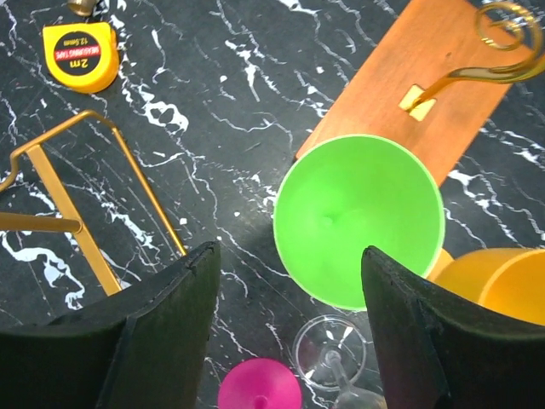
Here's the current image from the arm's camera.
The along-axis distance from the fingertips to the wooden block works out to twenty-four centimetres.
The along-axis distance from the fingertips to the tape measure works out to twenty-three centimetres.
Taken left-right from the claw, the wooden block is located thirteen centimetres right.
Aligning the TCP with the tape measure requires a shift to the left.
